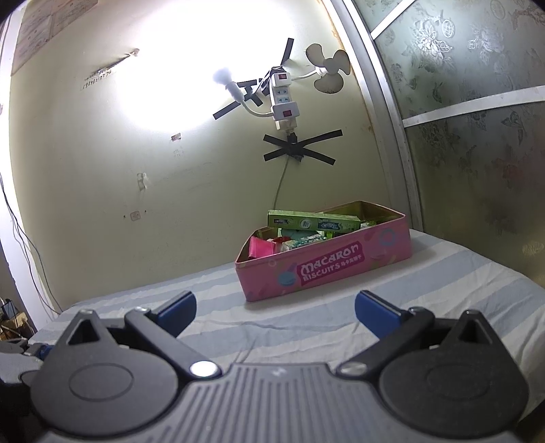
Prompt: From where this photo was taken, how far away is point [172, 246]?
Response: Point [172, 246] appears at a camera distance of 66.4 cm.

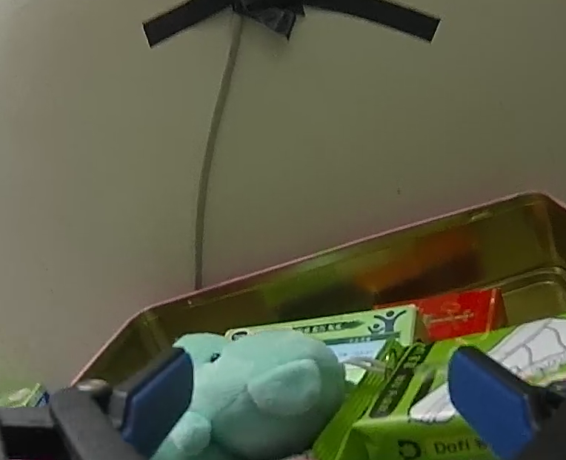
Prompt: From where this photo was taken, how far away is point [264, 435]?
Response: Point [264, 435] appears at a camera distance of 19.5 cm.

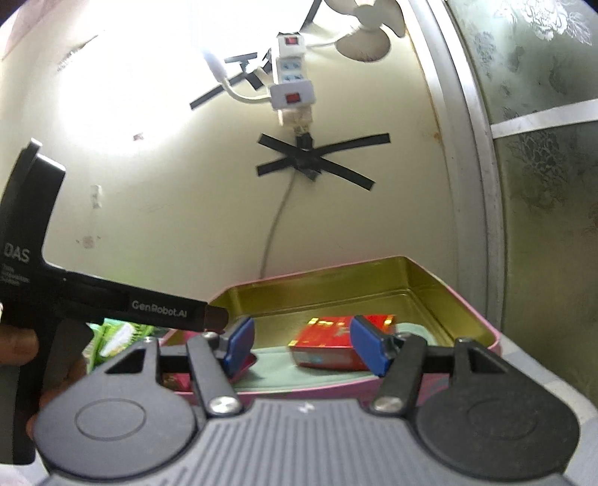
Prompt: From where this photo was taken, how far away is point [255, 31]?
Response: Point [255, 31] appears at a camera distance of 36.1 cm.

